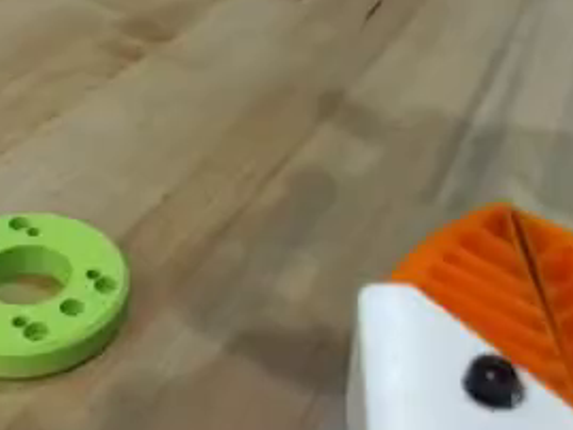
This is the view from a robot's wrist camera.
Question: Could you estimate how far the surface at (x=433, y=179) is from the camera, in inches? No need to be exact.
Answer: 19 in.

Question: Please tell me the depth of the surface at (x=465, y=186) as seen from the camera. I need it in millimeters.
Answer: 494 mm.

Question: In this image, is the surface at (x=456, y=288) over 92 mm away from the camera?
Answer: Yes.

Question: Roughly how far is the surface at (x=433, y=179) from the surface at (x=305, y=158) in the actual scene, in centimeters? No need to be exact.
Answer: 8 cm.

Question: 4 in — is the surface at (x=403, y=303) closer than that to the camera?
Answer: No.

